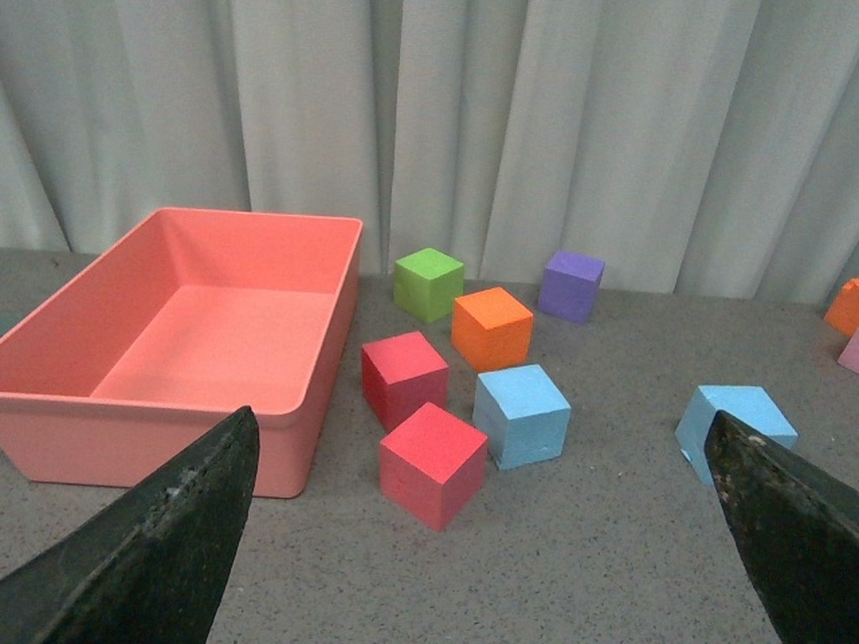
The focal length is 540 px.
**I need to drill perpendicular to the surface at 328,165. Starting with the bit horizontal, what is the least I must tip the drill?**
2°

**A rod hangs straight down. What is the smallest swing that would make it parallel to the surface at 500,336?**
1°

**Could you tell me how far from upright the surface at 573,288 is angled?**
5°

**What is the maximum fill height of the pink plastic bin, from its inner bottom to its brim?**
9.9 centimeters

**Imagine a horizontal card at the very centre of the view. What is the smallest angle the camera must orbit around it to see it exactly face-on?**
58°

